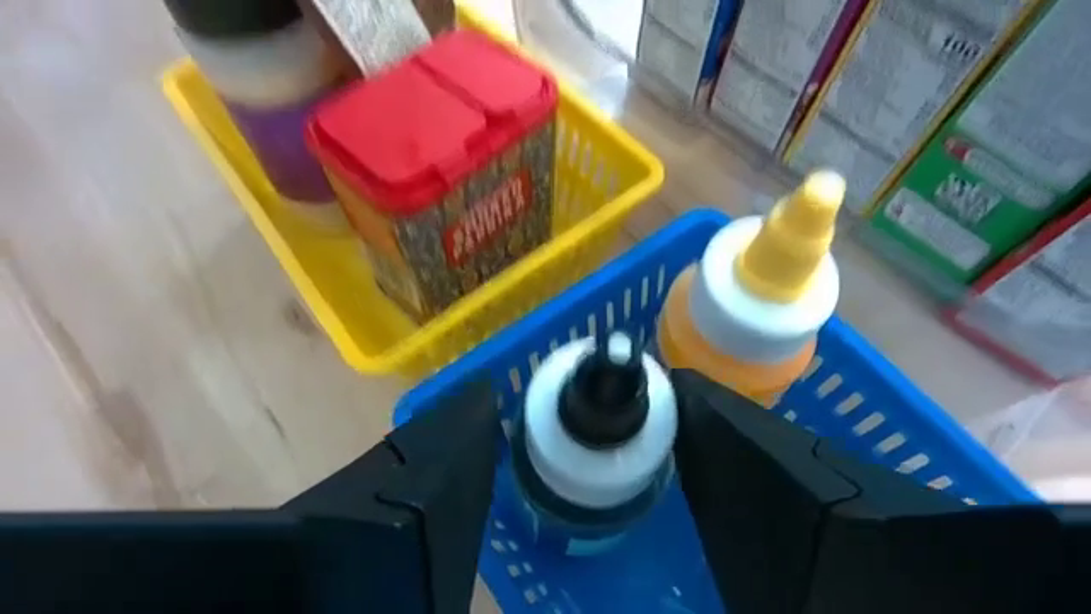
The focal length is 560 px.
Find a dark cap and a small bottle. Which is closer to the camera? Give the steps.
Dark cap: at (604, 394), depth ≈ 8.3 cm
Small bottle: at (752, 301), depth ≈ 10.5 cm
Depths: 8.3 < 10.5
Closer to the camera: dark cap
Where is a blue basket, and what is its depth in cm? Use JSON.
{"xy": [854, 399], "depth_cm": 15.3}
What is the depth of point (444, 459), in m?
0.070
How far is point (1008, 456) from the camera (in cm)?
18.8
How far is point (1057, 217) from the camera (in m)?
0.165
